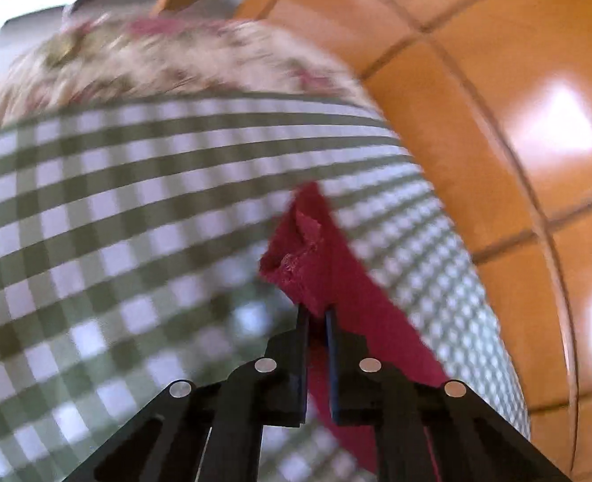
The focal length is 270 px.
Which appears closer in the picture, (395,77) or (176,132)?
(176,132)

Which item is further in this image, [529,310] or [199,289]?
[529,310]

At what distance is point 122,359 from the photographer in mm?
101

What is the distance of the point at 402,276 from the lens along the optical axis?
0.841 ft

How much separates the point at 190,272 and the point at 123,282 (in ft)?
0.125

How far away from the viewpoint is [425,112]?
0.416 m

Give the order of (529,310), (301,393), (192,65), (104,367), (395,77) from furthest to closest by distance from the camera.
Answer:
(395,77) → (529,310) → (192,65) → (104,367) → (301,393)

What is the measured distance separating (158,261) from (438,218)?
1.229 feet

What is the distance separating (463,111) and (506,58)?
0.454ft

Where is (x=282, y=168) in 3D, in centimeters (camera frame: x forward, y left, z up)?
(21.5, 1.1, 5.9)

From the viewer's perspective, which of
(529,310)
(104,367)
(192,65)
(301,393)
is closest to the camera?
(301,393)

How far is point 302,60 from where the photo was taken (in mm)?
329

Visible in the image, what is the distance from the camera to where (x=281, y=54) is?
0.995ft

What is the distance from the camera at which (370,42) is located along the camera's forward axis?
17.47 inches

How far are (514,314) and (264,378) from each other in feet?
1.673

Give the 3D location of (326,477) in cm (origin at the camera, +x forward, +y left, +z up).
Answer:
(12.7, -1.6, -15.3)

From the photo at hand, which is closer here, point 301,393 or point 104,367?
point 301,393

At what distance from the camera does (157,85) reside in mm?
170

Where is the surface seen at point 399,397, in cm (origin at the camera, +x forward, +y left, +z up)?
(5.9, -2.6, -4.1)

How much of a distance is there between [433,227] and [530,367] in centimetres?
37.8

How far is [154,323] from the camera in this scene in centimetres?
11.8

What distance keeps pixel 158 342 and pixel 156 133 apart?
0.131 m

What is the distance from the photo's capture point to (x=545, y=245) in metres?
0.311
